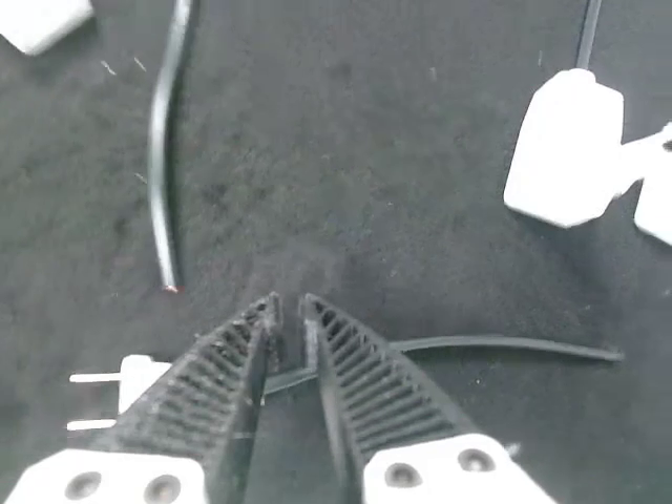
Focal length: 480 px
depth of the spot at pixel (433, 104)	0.177 m.
camera range to the spot at pixel (561, 128)	0.155 m.
more remote of the spot at pixel (376, 89) and the spot at pixel (124, 340)	The spot at pixel (376, 89).
farther one between the spot at pixel (406, 237) and the spot at pixel (364, 427)	The spot at pixel (406, 237).
